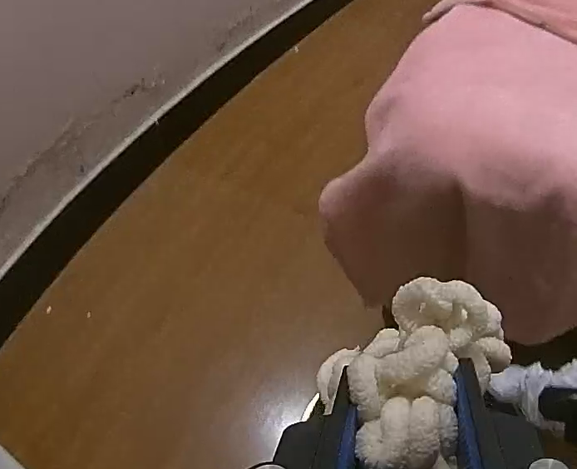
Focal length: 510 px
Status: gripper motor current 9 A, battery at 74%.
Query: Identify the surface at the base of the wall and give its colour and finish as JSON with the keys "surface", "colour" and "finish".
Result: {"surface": "floor", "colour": "brown", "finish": "shiny"}
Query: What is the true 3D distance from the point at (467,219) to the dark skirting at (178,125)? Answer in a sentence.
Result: I'd say 80.3 cm.
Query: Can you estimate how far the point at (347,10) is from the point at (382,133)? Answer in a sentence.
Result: They're about 125.1 cm apart.
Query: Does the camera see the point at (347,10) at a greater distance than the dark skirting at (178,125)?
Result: Yep
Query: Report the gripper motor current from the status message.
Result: The gripper motor current is 9 A.
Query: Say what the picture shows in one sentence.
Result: The picture shows a fluffy cream bundle at a dark gripper, with pink fabric to the right and a brown floor beside a wall.
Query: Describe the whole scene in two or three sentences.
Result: A dark gripper at the bottom of the view is by a bundle of thick, fluffy cream-coloured material, above a shiny brown floor. Pink fabric is draped on the right, with a bit of whitish material below it. A pale wall with a dark strip along its base runs across the upper left.
